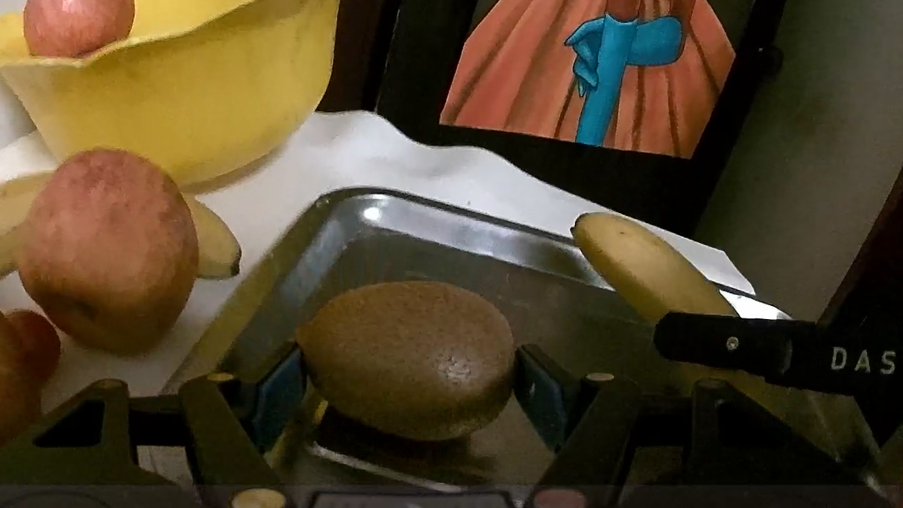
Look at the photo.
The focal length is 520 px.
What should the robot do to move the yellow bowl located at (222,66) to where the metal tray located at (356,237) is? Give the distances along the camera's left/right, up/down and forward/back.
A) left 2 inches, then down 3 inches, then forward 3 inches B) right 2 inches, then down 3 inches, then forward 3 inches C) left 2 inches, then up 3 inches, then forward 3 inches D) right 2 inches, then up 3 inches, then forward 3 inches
B
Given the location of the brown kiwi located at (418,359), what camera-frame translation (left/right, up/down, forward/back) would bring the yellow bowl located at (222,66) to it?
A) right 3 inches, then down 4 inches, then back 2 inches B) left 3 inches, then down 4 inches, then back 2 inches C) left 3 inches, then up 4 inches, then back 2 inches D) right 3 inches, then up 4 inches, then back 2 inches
A
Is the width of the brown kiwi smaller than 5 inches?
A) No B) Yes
B
